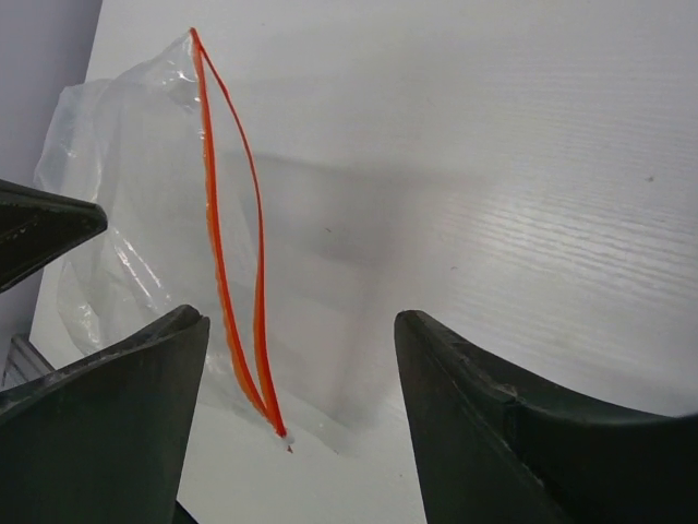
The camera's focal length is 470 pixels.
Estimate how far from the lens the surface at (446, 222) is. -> 12.7 in.
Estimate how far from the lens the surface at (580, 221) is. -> 10.9 in.
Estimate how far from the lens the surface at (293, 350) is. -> 15.2 in.
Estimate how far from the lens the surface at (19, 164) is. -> 25.8 in.
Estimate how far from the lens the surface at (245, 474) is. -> 15.9 in.
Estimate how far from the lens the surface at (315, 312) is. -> 14.8 in.
